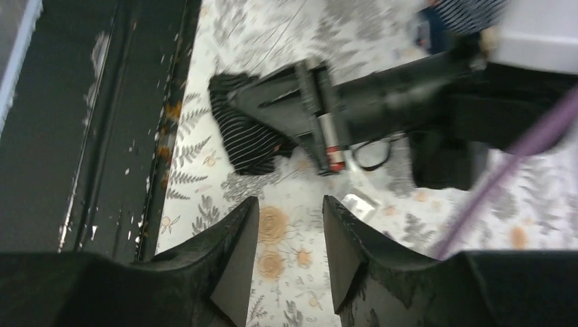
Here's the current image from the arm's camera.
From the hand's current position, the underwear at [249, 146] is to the left.
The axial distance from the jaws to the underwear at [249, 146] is 11.9cm.
